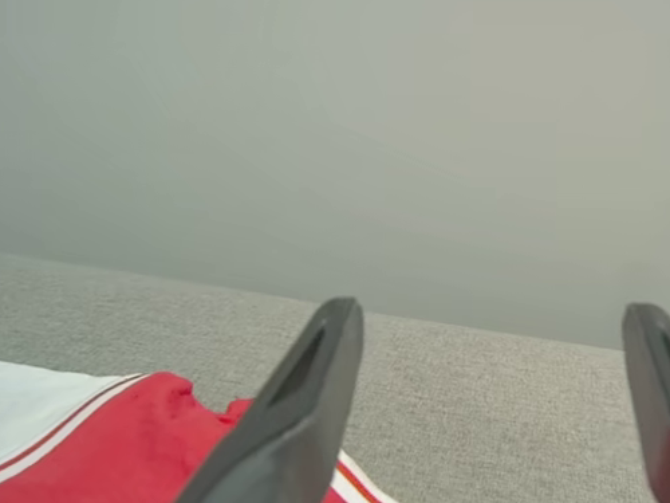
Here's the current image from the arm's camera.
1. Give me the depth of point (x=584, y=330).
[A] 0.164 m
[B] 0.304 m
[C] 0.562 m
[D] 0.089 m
[C] 0.562 m
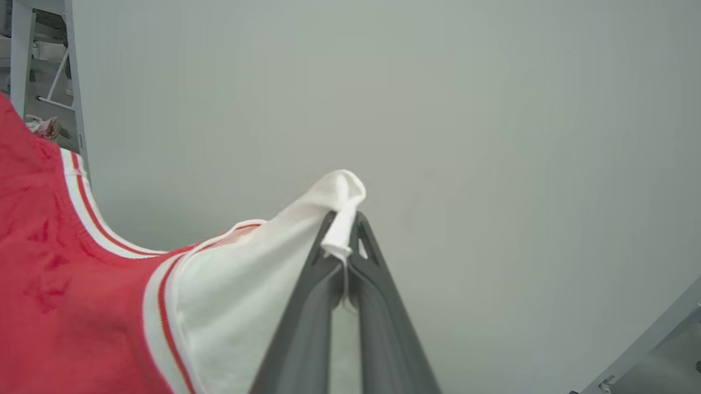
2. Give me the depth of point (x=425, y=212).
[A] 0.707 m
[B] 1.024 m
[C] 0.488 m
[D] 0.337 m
[C] 0.488 m
